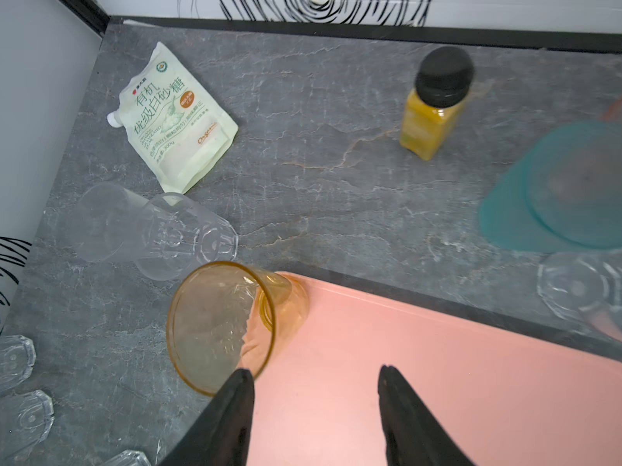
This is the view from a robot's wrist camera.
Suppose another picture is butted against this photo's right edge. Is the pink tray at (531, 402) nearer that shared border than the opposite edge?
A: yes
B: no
A
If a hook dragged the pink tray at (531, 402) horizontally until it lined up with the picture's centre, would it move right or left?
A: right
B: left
B
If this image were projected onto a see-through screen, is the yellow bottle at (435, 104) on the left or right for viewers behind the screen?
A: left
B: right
A
